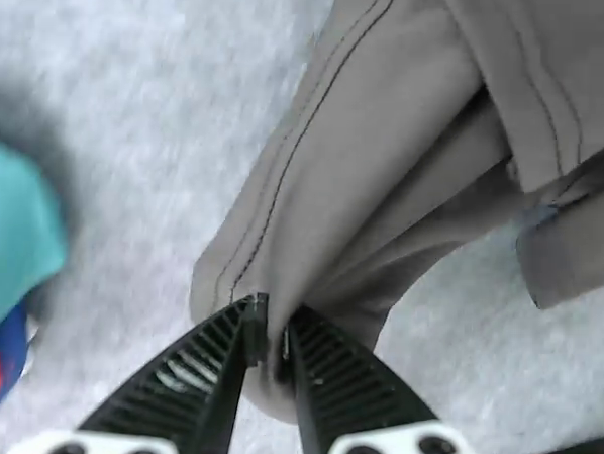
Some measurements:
(1) If you measured from the camera, would the spot at 199,405 or the spot at 200,43 be closer?
Solution: spot at 199,405
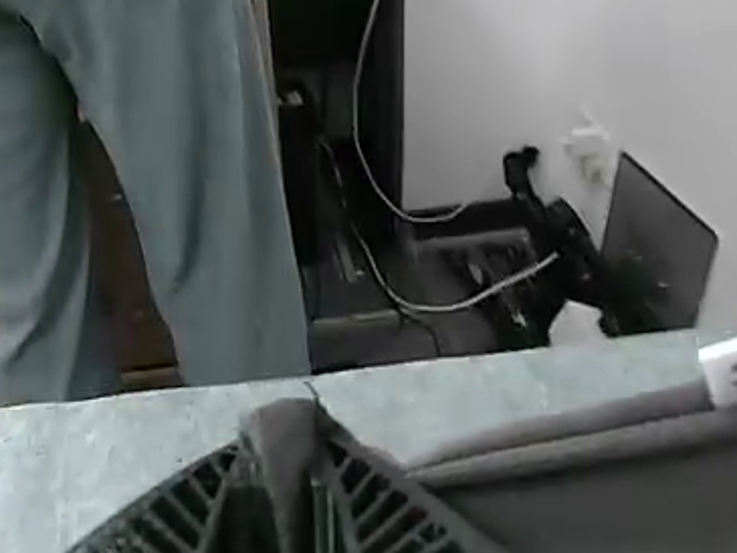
(2) If you measured from the camera, would the spot at 679,186 or the spot at 148,160 be closer?
Solution: spot at 148,160
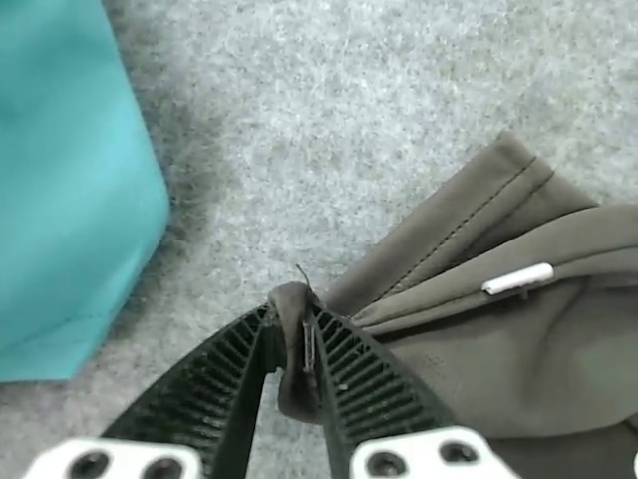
(3) If you measured from the camera, would the teal cloth @ 70,191 or the spot at 482,138 be closer?
Solution: teal cloth @ 70,191
